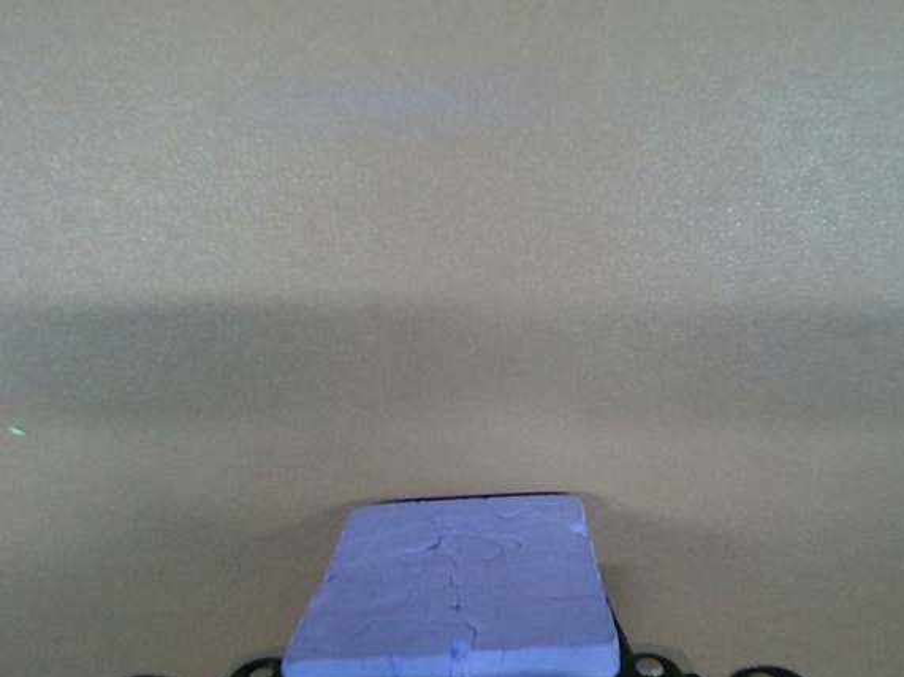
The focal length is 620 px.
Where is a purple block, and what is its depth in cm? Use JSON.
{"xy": [455, 636], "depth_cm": 10.4}
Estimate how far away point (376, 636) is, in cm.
10.5
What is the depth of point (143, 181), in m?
0.150
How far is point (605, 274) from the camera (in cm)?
15.5
